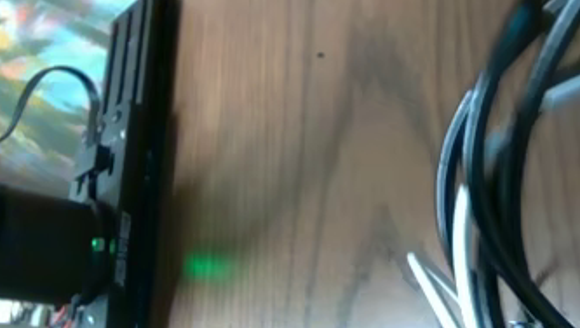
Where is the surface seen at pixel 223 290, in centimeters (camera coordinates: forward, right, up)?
(29.8, -3.4, -6.6)

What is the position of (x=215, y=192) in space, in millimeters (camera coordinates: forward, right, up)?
(332, -42, -17)

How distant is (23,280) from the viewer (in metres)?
0.31

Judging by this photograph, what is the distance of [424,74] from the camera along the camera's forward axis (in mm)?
243

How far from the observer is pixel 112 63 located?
453 millimetres

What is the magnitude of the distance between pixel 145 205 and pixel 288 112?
11.8 centimetres

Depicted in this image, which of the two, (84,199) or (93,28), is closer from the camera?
(84,199)

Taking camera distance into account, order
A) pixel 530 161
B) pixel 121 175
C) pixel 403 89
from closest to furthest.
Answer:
pixel 530 161 → pixel 403 89 → pixel 121 175

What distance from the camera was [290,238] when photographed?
27.4 centimetres

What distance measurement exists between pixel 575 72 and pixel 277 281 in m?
0.16

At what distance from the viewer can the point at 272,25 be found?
1.119ft

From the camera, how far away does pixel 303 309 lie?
0.25 meters

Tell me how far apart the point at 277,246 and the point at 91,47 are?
93.8 centimetres

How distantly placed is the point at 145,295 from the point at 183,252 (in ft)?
0.12

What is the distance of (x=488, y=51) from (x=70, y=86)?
1112mm

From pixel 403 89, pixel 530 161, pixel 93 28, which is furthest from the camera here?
pixel 93 28

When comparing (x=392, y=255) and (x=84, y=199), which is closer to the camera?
(x=392, y=255)

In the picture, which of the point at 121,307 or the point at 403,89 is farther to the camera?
the point at 121,307

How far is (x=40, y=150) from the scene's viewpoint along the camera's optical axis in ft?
4.67

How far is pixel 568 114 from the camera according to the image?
7.40 inches

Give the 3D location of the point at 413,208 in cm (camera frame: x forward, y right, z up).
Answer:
(22.5, 5.0, -1.8)

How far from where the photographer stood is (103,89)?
442 millimetres

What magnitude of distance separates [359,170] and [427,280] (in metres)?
0.06
